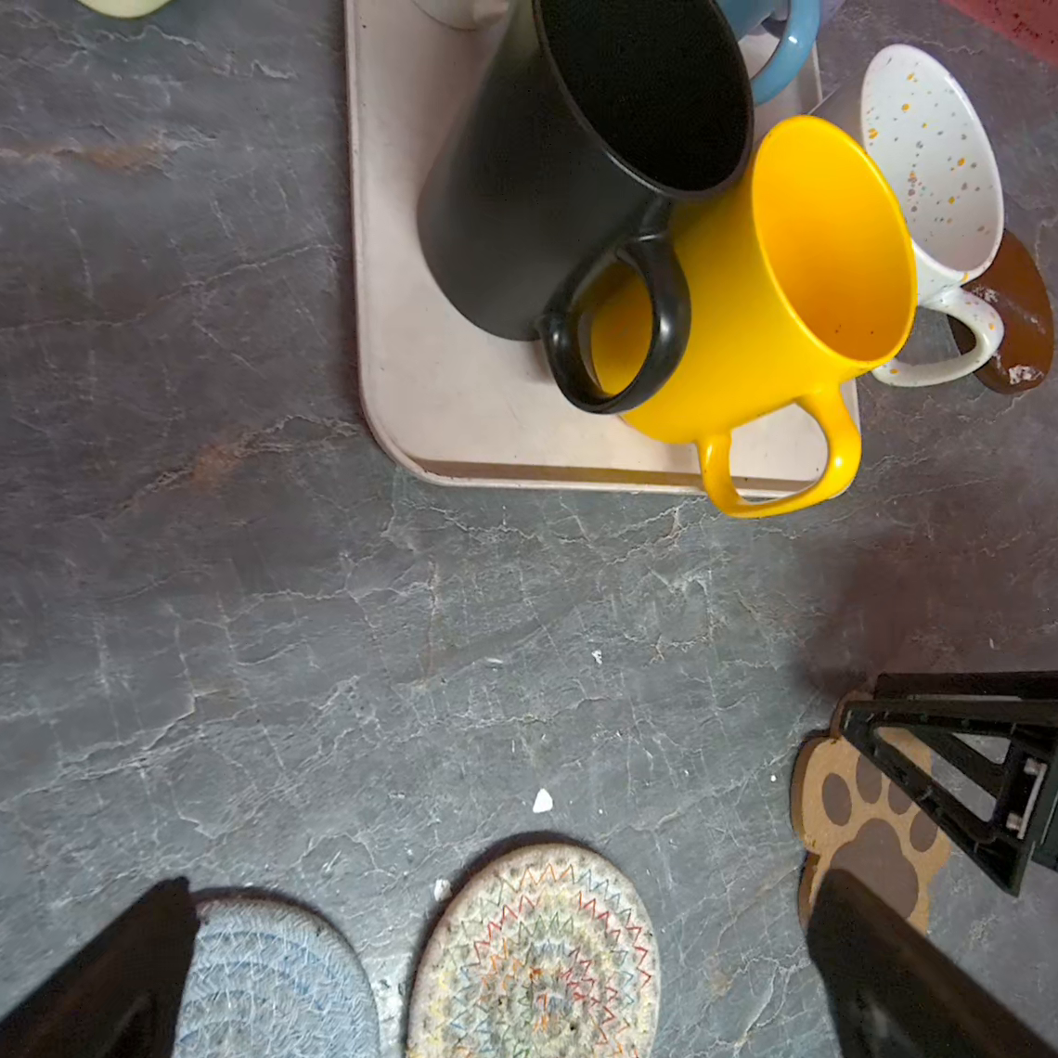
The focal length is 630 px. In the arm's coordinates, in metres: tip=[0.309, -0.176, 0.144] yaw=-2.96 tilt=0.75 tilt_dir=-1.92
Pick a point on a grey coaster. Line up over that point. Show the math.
Grey coaster: pixel (277, 1030)
Where the gripper would land: (327, 775)
Error right in the picture ~ -0.014 m
Error up in the picture ~ -0.070 m
Picture right, in the arm's axes = (cos(yaw), sin(yaw)) = (cos(-2.96), sin(-2.96)) = (-0.984, -0.181)
Picture up, in the arm's axes = (-sin(yaw), cos(yaw)) = (0.181, -0.984)
Move = error right * picture right + error up * picture up = -0.014 * (-0.984, -0.181) + (-0.070) * (0.181, -0.984) = (0.001, 0.071) m
Goal = tip + move = (0.309, -0.176) + (0.001, 0.071) = (0.310, -0.105) m
Distance to move = sqrt(0.001**2 + 0.071**2) = 0.071 m
Already lined up (within 0.02 m)? 0.071 >= 0.02, so no
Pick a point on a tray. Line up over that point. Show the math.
Tray: pixel (469, 415)
Where the gripper would land: (327, 775)
Error right in the picture ~ 0.050 m
Error up in the picture ~ 0.126 m
Picture right, in the arm's axes = (cos(yaw), sin(yaw)) = (cos(-2.96), sin(-2.96)) = (-0.984, -0.181)
Picture up, in the arm's axes = (-sin(yaw), cos(yaw)) = (0.181, -0.984)
Move = error right * picture right + error up * picture up = 0.050 * (-0.984, -0.181) + 0.126 * (0.181, -0.984) = (-0.026, -0.133) m
Goal = tip + move = (0.309, -0.176) + (-0.026, -0.133) = (0.283, -0.309) m
Distance to move = sqrt((-0.026)**2 + (-0.133)**2) = 0.136 m
Already lined up (within 0.02 m)? 0.136 >= 0.02, so no
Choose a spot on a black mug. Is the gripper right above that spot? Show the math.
Black mug: pixel (587, 141)
Where the gripper would land: (327, 775)
Error right in the picture ~ 0.043 m
Error up in the picture ~ 0.164 m
Picture right, in the arm's axes = (cos(yaw), sin(yaw)) = (cos(-2.96), sin(-2.96)) = (-0.984, -0.181)
Picture up, in the arm's axes = (-sin(yaw), cos(yaw)) = (0.181, -0.984)
Move = error right * picture right + error up * picture up = 0.043 * (-0.984, -0.181) + 0.164 * (0.181, -0.984) = (-0.013, -0.169) m
Goal = tip + move = (0.309, -0.176) + (-0.013, -0.169) = (0.296, -0.345) m
Distance to move = sqrt((-0.013)**2 + (-0.169)**2) = 0.169 m
Lined up (within 0.02 m)? 0.169 >= 0.02, so no
